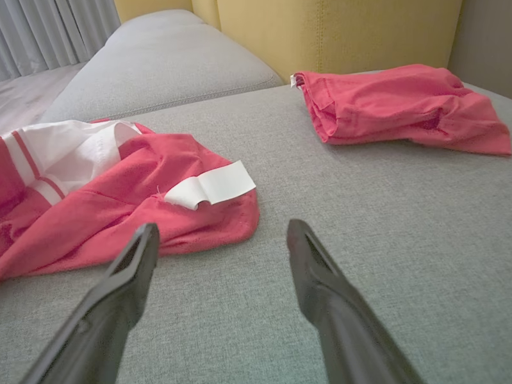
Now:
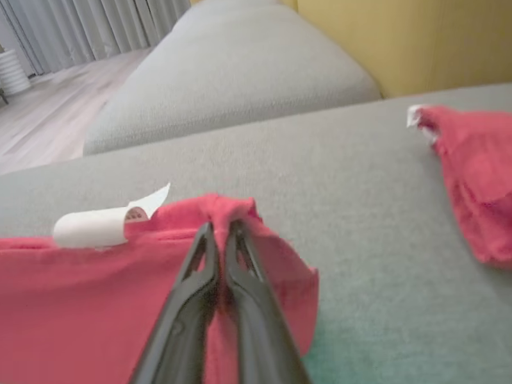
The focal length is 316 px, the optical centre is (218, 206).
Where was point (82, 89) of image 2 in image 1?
[9, 104]
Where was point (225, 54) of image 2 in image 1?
[160, 60]
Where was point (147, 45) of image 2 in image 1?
[77, 62]
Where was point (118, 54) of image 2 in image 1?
[45, 70]
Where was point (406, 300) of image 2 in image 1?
[286, 166]
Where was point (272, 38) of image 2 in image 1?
[200, 48]
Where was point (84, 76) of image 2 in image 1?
[9, 91]
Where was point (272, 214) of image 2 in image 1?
[208, 141]
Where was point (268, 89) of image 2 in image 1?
[199, 84]
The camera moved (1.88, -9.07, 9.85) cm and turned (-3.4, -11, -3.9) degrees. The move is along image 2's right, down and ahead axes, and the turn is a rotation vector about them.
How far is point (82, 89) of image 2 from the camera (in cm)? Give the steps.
Same point in image 1: (9, 104)
Lens distortion: small
With the camera's turn undone = (9, 104) rotated by (3.4, 11, 3.9) degrees = (91, 83)
Disparity in x = 91 - 82 = 9 px, too small to triangulate
Depth ≈ 250.5 cm
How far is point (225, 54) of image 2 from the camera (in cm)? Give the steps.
Same point in image 1: (160, 60)
Lens distortion: small
With the camera's turn undone = (160, 60) rotated by (3.4, 11, 3.9) degrees = (231, 37)
Disparity in y = 37 - 54 = -17 px
Pixels from centre = 37 - 206 = -169 px
Depth = (focal length * move down - pixels from centre * move ahead) / disparity = (316 * (-9.07) - (-169) * 9.85) / (-17) = (-2866.12 - (-1664.65)) / (-17) = -1201.47 / (-17) = 70.7 cm
